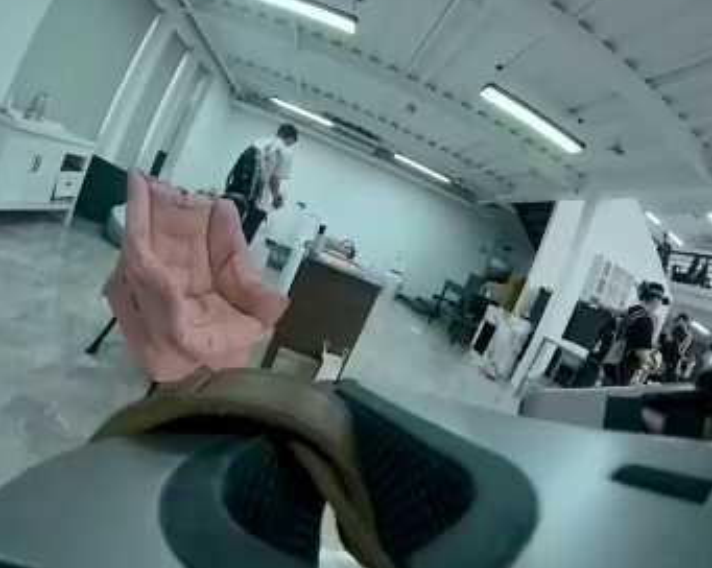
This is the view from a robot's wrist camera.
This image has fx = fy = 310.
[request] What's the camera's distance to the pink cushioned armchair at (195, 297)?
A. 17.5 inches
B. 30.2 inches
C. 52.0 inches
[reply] C
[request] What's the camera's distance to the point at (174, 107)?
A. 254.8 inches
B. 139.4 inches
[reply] B
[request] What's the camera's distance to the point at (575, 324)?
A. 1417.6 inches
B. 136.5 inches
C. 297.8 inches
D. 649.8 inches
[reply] B
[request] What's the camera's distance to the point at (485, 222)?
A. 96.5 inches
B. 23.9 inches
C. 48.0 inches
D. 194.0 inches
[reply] D
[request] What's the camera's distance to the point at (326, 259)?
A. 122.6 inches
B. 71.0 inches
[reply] B
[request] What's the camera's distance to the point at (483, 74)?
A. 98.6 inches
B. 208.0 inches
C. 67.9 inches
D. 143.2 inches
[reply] A
